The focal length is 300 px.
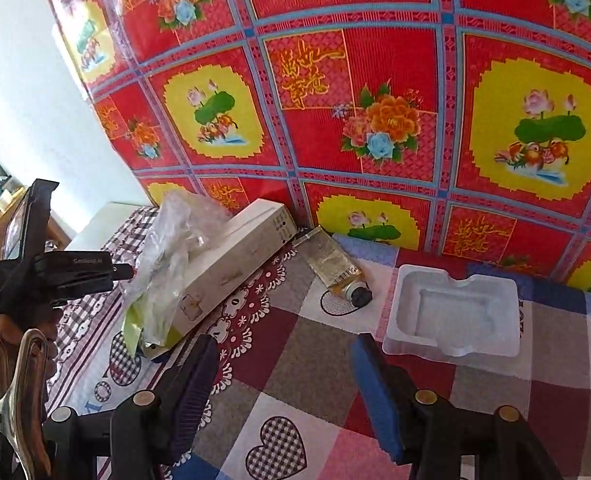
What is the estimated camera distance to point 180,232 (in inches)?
10.81

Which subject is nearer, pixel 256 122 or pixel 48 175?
pixel 256 122

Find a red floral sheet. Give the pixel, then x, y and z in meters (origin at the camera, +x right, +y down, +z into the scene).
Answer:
(382,85), at (0.064, -0.114, 0.190)

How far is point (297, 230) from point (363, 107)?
0.171 m

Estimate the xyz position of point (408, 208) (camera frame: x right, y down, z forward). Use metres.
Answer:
(0.105, -0.030, 0.263)

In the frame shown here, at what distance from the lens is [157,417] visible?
65mm

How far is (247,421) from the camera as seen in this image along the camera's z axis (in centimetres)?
20.7

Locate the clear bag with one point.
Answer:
(170, 249)

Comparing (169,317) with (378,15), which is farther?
(169,317)

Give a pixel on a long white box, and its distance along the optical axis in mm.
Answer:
(233, 257), 288 mm

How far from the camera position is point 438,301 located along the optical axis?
0.240 m

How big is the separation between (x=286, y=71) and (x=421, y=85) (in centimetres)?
10.4

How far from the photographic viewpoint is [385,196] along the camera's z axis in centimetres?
26.6

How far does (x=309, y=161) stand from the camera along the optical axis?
0.276 metres

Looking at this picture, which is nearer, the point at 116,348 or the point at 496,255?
the point at 496,255

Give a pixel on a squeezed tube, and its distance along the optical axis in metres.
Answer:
(336, 264), 0.290 metres

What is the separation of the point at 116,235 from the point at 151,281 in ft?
0.818

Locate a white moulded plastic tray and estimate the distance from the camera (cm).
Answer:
[456,315], 22.7 cm

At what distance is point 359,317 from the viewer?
0.254 meters

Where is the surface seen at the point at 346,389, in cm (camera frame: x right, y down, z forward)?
(4.1, 11.7, 21.1)

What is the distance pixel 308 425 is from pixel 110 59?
0.423 meters

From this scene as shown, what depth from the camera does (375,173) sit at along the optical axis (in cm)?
25.2
